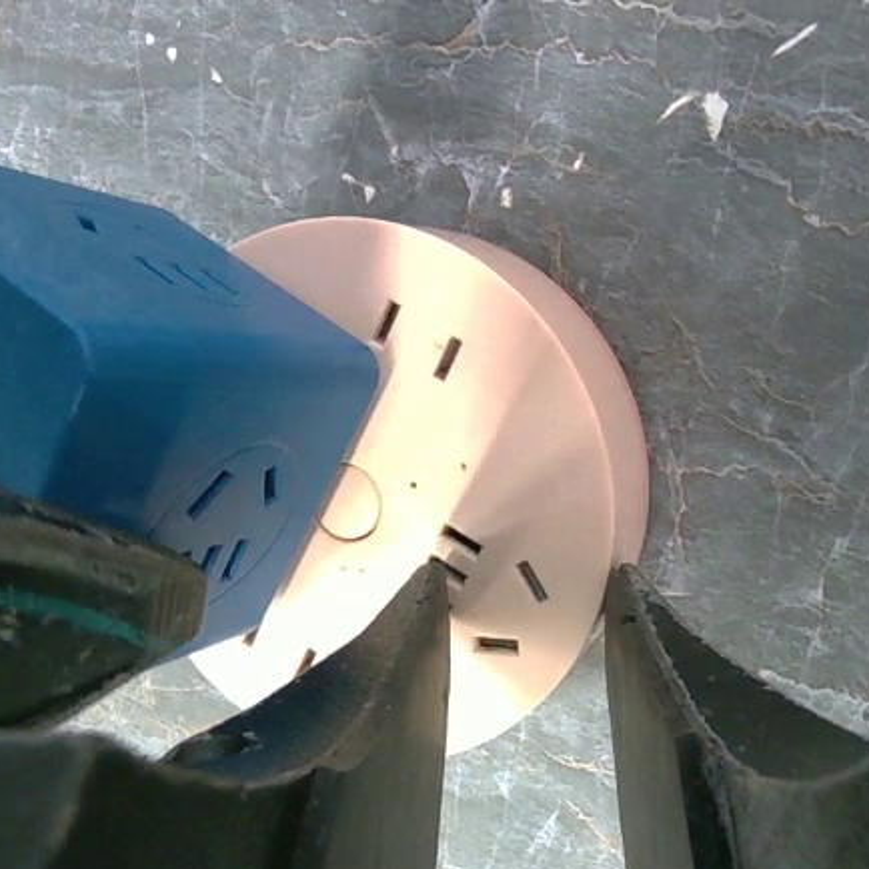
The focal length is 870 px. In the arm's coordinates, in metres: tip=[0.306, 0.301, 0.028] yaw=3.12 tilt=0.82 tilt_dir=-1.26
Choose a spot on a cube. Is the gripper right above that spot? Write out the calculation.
Cube: at (37, 341)
Spot straight below the gripper: (531, 580)
Error right in the picture ≈ -0.033 m
Error up in the picture ≈ 0.039 m
Picture right, in the arm's axes = (cos(yaw), sin(yaw)) = (cos(3.12), sin(3.12)) = (-1.000, 0.022)
Picture up, in the arm's axes = (-sin(yaw), cos(yaw)) = (-0.022, -1.000)
Move = error right * picture right + error up * picture up = -0.033 * (-1.000, 0.022) + 0.039 * (-0.022, -1.000) = (0.032, -0.040) m
Target = tip + move = (0.306, 0.301) + (0.032, -0.040) = (0.338, 0.261) m
Length of the move = sqrt(0.032^2 + (-0.040)^2) = 0.051 m
Lined up (within 0.02 m)? 0.051 >= 0.02, so no
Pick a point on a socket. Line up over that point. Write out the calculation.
Socket: at (497, 441)
Spot straight below the gripper: (531, 580)
Error right in the picture ≈ -0.005 m
Error up in the picture ≈ 0.024 m
Picture right, in the arm's axes = (cos(yaw), sin(yaw)) = (cos(3.12), sin(3.12)) = (-1.000, 0.022)
Picture up, in the arm's axes = (-sin(yaw), cos(yaw)) = (-0.022, -1.000)
Move = error right * picture right + error up * picture up = -0.005 * (-1.000, 0.022) + 0.024 * (-0.022, -1.000) = (0.004, -0.024) m
Target = tip + move = (0.306, 0.301) + (0.004, -0.024) = (0.310, 0.277) m
Length of the move = sqrt(0.004^2 + (-0.024)^2) = 0.024 m
Lined up to begin with (within 0.02 m)? 0.024 >= 0.02, so no
